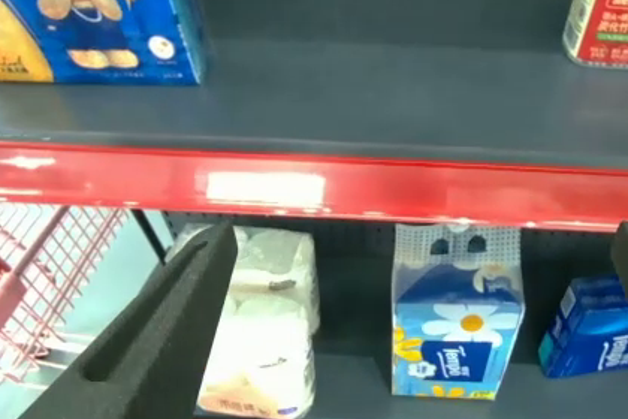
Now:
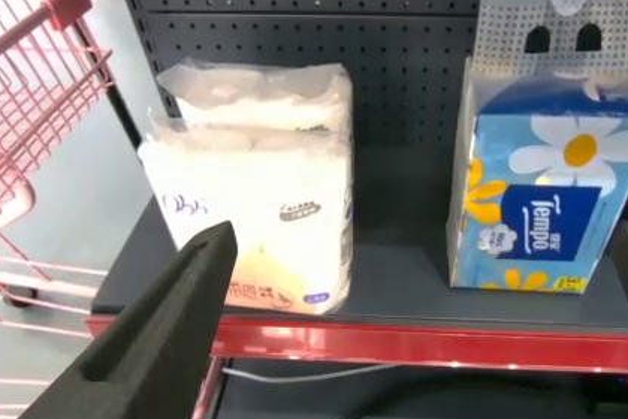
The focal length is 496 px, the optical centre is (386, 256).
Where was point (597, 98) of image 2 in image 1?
[482, 289]
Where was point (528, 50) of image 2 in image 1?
[433, 252]
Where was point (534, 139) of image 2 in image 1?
[438, 317]
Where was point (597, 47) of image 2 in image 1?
[483, 249]
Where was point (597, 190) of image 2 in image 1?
[489, 344]
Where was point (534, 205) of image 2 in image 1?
[445, 351]
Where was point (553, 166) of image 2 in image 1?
[455, 331]
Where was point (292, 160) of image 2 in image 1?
[265, 326]
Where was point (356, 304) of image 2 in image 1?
[318, 411]
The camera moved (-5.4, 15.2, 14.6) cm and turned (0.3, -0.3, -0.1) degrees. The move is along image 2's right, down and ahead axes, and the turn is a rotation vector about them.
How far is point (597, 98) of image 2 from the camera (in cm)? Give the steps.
In image 1: (482, 289)
Lens distortion: small
With the camera's turn undone = (482, 289) rotated by (-0.3, 0.3, 0.1) degrees = (485, 292)
Parallax in y = 292 - 98 = 194 px
Pixels from centre = 292 - 256 = 36 px
Depth = (focal length · move down - pixels from centre · move ahead) / parallax = (496 · 15.2 - 36 · 14.6) / 194 = (7539.2 - 525.6) / 194 = 7013.6 / 194 = 36.2 cm
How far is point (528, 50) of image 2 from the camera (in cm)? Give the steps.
In image 1: (433, 252)
Lens distortion: small
With the camera's turn undone = (433, 252) rotated by (-0.3, 0.3, 0.1) degrees = (436, 255)
Parallax in y = 255 - 50 = 205 px
Pixels from centre = 255 - 256 = -1 px
Depth = (focal length · move down - pixels from centre · move ahead) / parallax = (496 · 15.2 - (-1) · 14.6) / 205 = (7539.2 - (-14.6)) / 205 = 7553.8 / 205 = 36.8 cm
